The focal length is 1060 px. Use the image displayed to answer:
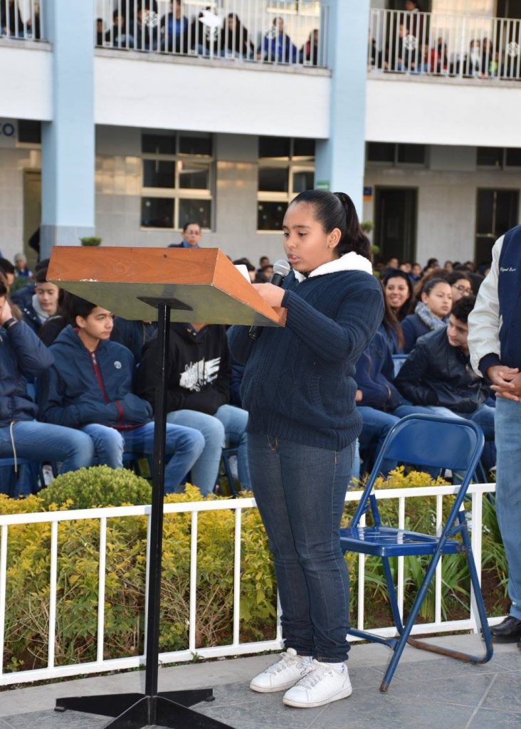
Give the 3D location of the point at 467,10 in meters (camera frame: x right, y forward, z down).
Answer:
(4.50, 23.02, -7.70)

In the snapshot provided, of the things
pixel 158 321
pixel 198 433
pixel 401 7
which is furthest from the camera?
pixel 401 7

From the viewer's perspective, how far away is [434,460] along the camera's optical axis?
4438 mm

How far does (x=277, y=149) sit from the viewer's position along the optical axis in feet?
71.4

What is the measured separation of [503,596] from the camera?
5059 millimetres

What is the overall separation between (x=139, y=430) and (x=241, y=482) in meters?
0.72

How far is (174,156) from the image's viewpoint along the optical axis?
2092 centimetres

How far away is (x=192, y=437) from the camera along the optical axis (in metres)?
6.07

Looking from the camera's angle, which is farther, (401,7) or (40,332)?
(401,7)

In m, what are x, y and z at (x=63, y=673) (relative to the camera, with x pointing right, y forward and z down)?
(-0.75, 4.01, 1.17)

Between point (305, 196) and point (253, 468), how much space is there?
0.98 metres

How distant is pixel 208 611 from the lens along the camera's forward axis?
441cm

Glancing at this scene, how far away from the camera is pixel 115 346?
636 cm

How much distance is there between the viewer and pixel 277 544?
379 centimetres

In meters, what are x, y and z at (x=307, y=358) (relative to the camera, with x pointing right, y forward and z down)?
(0.16, 3.61, -0.02)

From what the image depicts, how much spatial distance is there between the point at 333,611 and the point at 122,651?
1000mm

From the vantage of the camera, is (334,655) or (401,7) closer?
(334,655)

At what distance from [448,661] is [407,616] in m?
0.55

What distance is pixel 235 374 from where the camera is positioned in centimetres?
719

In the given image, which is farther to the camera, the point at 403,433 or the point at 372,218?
the point at 372,218

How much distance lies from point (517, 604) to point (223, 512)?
50.7 inches

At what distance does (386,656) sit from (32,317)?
14.1ft

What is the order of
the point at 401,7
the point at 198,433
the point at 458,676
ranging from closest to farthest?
the point at 458,676, the point at 198,433, the point at 401,7
